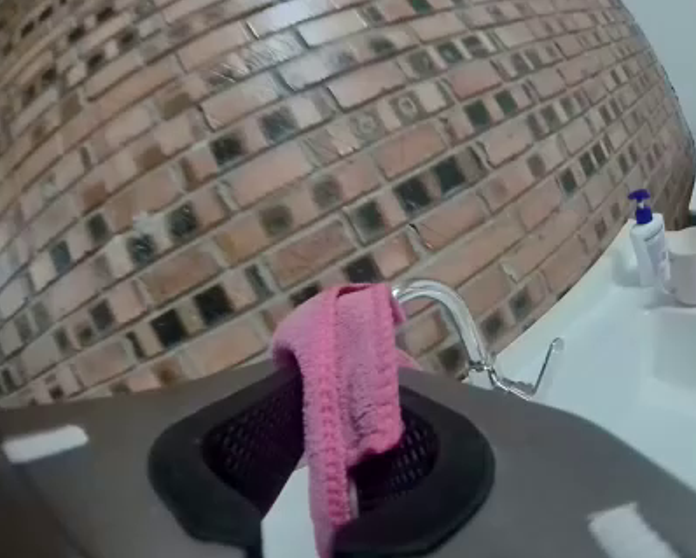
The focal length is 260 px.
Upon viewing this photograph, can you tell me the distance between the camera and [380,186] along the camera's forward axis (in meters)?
0.339

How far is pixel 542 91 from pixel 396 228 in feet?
1.354

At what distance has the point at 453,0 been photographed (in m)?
0.315

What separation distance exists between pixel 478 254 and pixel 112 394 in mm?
600

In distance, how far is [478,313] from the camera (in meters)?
0.387

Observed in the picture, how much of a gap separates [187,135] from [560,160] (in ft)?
2.036

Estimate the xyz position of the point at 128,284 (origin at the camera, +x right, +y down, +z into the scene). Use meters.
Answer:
(-0.304, 0.018, 0.303)

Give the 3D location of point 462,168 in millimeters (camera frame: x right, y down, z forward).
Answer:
(173, -158, 354)

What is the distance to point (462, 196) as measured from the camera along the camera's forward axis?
14.15 inches

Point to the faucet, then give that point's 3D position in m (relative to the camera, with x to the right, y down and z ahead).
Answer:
(467,333), at (0.143, 0.067, 0.308)

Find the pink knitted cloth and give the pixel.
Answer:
[341,383]

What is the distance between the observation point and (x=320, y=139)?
319mm

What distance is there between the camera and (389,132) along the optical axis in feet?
1.086

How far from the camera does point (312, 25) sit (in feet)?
0.954

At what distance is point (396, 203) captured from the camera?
1.133ft

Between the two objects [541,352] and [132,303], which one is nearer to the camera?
[132,303]

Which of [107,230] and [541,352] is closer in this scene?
[107,230]

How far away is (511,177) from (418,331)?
282mm
